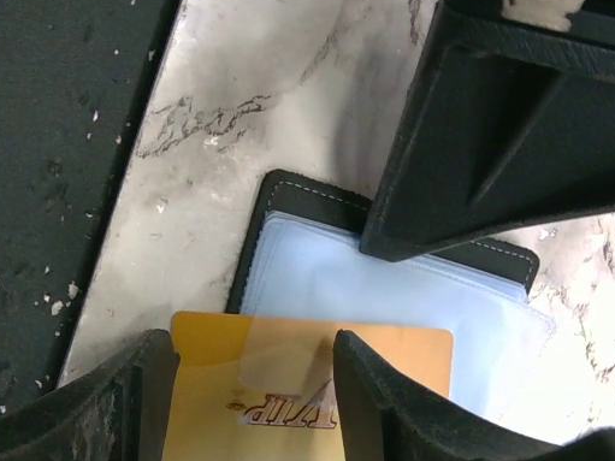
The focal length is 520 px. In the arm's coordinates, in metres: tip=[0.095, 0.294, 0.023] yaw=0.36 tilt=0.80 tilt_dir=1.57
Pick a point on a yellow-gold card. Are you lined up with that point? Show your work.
Yellow-gold card: at (253, 430)
Where the gripper would land if lowered straight down: (244, 334)
Offset right in the image ≈ 0.002 m
Offset up in the image ≈ -0.029 m
Image right, in the arm's axes = (cos(yaw), sin(yaw)) = (cos(0.36), sin(0.36)) = (0.936, 0.352)
Image up, in the arm's axes = (-sin(yaw), cos(yaw)) = (-0.352, 0.936)
Move = offset right × image right + offset up × image up = 0.002 × (0.936, 0.352) + (-0.029) × (-0.352, 0.936) = (0.012, -0.026) m
Target = tip + move = (0.095, 0.294) + (0.012, -0.026) = (0.107, 0.268) m
Distance to move = √(0.012² + (-0.026)²) = 0.029 m
Lined up (within 0.02 m)? 0.029 ≥ 0.02, so no
